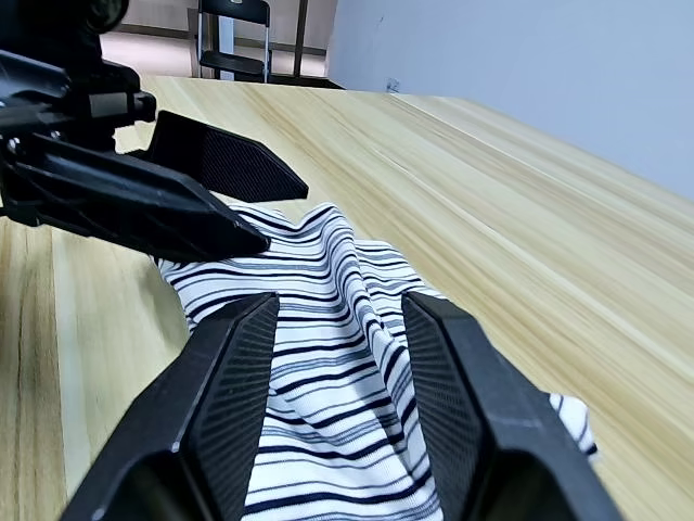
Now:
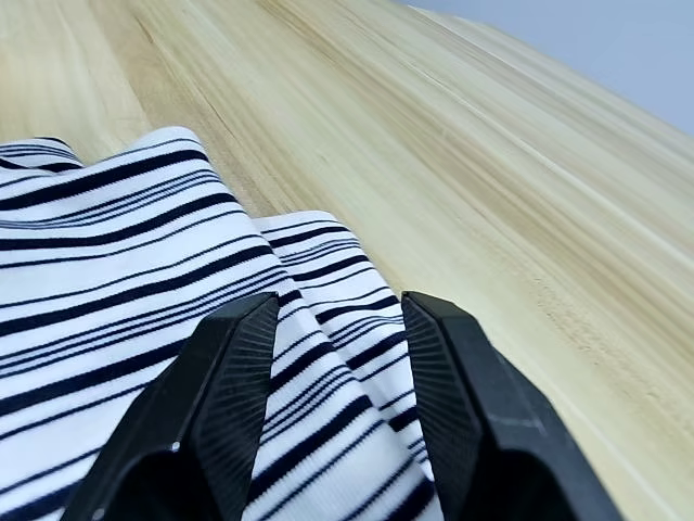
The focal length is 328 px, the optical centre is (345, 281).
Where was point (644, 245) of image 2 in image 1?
[544, 288]
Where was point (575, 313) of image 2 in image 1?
hidden
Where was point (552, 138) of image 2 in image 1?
[490, 203]
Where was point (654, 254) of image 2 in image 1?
[551, 294]
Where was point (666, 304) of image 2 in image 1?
[544, 332]
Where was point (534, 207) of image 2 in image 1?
[451, 264]
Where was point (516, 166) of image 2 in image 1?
[447, 231]
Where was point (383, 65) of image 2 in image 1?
[354, 157]
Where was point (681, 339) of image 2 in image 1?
[546, 357]
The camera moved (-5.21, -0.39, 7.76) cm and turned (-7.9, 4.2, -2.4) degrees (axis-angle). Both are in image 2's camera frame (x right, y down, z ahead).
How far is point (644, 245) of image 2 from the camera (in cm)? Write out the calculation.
Match in image 1: (544, 288)
Lens distortion: small
Corrected for the turn = (544, 288) rotated by (7.9, -4.2, 2.4) degrees = (514, 251)
Parallax in x = 514 - 644 = -130 px
Pixels from centre = 514 - 345 = 169 px
Depth = (focal length * move right - pixels from centre * move ahead) / parallax = (328 * (-5.21) - 169 * 7.76) / (-130) = (-1708.88 - 1311.44) / (-130) = -3020.32 / (-130) = 23.2 cm
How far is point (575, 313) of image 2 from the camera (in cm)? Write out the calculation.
Match in image 1: hidden, so can't triangulate
Depth: about 15.9 cm
